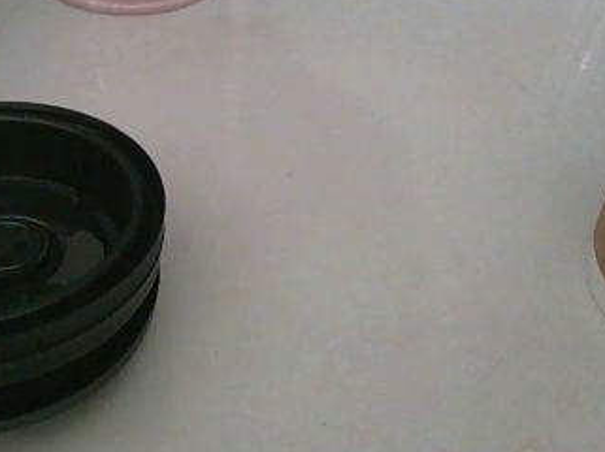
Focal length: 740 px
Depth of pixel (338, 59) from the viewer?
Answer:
300 millimeters
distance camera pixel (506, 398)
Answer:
210 millimeters
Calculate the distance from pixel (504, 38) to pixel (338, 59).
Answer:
78 millimeters
